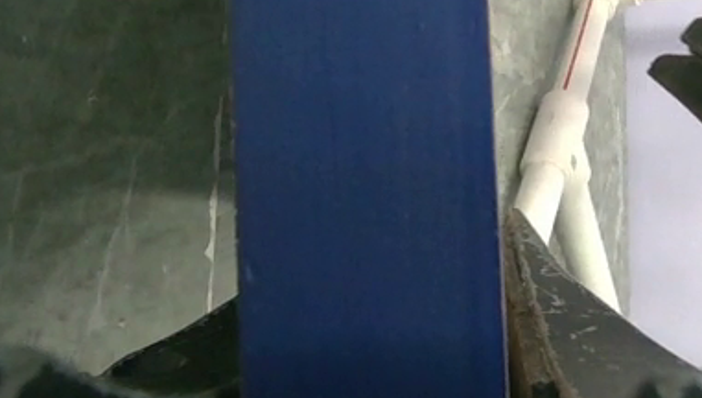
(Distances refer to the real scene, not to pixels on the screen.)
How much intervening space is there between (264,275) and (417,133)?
1.7 centimetres

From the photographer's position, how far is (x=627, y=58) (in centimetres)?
82.2

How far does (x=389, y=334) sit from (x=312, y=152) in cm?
1.6

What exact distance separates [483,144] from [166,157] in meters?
0.184

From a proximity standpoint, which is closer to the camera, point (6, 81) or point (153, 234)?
point (6, 81)

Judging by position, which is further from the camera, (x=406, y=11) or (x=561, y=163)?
(x=561, y=163)

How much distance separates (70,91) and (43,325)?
0.186 feet

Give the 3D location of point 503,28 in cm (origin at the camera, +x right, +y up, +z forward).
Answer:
(9.3, 10.3, 46.8)

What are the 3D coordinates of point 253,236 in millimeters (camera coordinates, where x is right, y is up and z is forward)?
(-7, -3, 66)

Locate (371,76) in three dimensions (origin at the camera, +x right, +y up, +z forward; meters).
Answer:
(0.002, 0.010, 0.064)

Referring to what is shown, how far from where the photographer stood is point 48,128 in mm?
203

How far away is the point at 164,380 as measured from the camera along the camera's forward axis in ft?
0.247

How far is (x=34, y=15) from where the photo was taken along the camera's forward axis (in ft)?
0.652

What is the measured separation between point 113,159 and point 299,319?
166 mm

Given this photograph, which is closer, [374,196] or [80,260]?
[374,196]

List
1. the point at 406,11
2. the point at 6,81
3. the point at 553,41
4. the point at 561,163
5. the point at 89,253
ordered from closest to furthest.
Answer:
the point at 406,11 → the point at 6,81 → the point at 89,253 → the point at 561,163 → the point at 553,41

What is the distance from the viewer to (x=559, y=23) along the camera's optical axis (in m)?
0.571

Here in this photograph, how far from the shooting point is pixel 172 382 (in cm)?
7.4

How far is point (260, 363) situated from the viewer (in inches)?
2.62

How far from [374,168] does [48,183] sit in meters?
0.157

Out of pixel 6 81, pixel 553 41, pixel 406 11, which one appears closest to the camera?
pixel 406 11

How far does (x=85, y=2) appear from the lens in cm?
21.2

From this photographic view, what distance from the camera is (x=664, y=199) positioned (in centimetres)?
79.4
